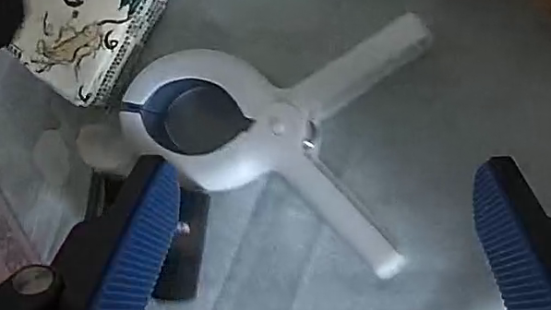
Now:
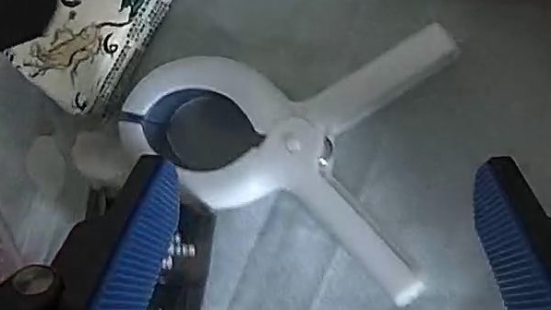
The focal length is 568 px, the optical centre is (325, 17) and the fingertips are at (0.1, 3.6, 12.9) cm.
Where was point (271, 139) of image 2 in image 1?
[258, 123]
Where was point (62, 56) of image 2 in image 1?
[66, 53]
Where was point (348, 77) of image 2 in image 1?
[330, 65]
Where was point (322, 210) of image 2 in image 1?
[309, 191]
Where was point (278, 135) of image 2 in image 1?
[265, 119]
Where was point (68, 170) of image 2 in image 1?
[73, 159]
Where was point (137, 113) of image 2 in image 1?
[137, 103]
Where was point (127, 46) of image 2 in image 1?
[127, 42]
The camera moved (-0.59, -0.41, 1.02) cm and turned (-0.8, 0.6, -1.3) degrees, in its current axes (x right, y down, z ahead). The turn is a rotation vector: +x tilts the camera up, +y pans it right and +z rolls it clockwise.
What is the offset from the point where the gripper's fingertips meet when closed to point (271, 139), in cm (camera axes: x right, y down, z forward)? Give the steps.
Match in image 1: (258, 123)
Lens distortion: small
Without the rotation = (258, 123) rotated by (0.8, -0.6, 1.3) degrees = (250, 113)
Parallax in y = 113 - 139 = -26 px
Pixels from centre = 113 - 17 = 96 px
Depth = (focal length * move down - pixels from centre * move ahead) / parallax = (568 * (-0.41) - 96 * 1.02) / (-26) = (-232.88 - 97.92) / (-26) = -330.8 / (-26) = 12.7 cm
Right of the camera = (x - centre x) * depth / focal length = (271 - 325) * 12.7 / 568 = -1.2 cm
Down from the camera = (y - centre y) * depth / focal length = (139 - 17) * 12.7 / 568 = 2.7 cm
From the fingertips = (right, down, depth) - fingertips = (-1.2, 2.7, 12.7) - (0.1, 3.6, 12.9) = (-1.3, -0.9, -0.2) cm
If I closed now, would that point be between the fingertips? yes
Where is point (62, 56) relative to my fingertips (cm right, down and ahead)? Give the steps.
Match in image 1: (66, 53)
Lens distortion: too large to triangulate
Depth by eye: about 14.7 cm
Right of the camera: about -7.4 cm
Down from the camera: about 1.1 cm
From the fingertips = (right, down, depth) - fingertips = (-7.4, 1.1, 14.7) - (0.1, 3.6, 12.9) = (-7.5, -2.5, 1.8) cm
If I closed now, would that point be between the fingertips? no
